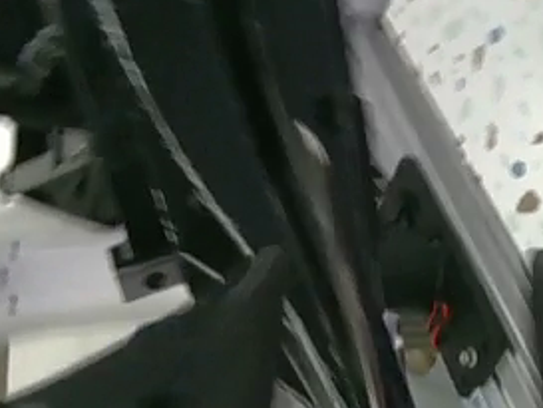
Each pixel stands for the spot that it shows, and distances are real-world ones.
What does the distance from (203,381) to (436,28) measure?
57.2cm

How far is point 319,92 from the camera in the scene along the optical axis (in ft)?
0.599

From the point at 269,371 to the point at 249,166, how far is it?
2.56 inches

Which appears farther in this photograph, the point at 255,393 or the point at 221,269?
the point at 221,269

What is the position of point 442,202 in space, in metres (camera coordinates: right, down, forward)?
(0.133, -0.001, 0.598)

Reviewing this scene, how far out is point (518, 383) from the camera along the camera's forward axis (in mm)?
504

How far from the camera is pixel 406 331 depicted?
24.47 inches

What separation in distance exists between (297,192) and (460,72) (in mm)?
438

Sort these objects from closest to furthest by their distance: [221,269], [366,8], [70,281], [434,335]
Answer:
[221,269]
[70,281]
[434,335]
[366,8]

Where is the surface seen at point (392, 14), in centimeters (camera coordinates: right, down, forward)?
(11.0, -17.2, 69.9)

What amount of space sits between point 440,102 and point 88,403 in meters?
0.562

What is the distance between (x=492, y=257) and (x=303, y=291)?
392 mm

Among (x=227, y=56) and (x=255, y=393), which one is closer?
(x=255, y=393)

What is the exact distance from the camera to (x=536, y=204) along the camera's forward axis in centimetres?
48.8

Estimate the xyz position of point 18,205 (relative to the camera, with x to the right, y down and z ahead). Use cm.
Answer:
(-10.0, 0.0, 34.0)

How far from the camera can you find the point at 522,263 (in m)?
0.504

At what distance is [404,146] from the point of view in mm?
667

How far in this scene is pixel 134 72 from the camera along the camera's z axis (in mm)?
176

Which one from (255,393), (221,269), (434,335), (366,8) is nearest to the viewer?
(255,393)

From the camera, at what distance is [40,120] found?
0.941 ft

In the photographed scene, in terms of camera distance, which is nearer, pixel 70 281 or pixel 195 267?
pixel 195 267

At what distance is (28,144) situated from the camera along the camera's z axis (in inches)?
13.26

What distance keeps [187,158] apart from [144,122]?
1.8 centimetres
